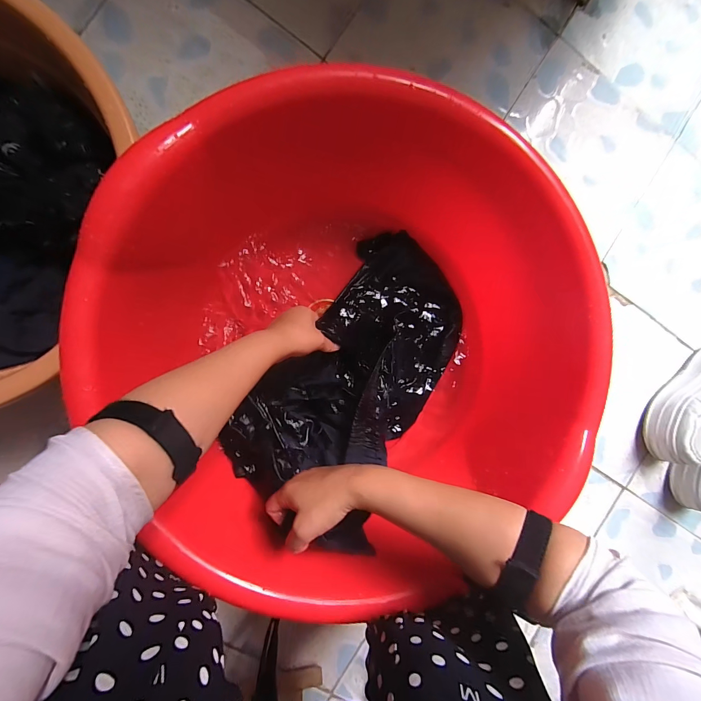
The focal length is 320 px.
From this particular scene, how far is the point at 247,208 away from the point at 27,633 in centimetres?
43.7

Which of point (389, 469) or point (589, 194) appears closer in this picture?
point (389, 469)

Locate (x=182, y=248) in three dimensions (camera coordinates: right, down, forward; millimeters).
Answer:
(-203, -123, 388)

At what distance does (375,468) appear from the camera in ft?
1.090

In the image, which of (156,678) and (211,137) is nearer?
(156,678)

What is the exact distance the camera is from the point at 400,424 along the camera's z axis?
51.4cm

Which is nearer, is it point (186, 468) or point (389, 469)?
point (186, 468)

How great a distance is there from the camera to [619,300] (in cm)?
60.9

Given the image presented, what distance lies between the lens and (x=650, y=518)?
0.654 m

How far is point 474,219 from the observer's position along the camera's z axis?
0.441 m

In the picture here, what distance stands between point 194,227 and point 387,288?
283 mm

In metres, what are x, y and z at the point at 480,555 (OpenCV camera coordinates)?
(0.109, 0.171, 0.269)

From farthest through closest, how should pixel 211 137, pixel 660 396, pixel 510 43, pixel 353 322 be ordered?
pixel 660 396 → pixel 510 43 → pixel 353 322 → pixel 211 137

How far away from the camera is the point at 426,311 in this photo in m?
0.525

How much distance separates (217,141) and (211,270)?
0.180 m

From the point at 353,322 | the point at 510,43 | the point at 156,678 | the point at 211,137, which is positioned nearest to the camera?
the point at 156,678

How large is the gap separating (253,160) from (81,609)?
414mm

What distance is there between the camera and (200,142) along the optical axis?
31.3 cm

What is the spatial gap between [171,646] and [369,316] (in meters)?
0.407

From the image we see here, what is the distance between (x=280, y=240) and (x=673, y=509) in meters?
0.927

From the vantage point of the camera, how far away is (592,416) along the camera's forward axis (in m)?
0.377

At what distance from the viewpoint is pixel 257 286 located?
1.603 ft

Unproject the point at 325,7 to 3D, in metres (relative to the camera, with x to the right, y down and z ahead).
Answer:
(-0.039, -0.547, 0.513)
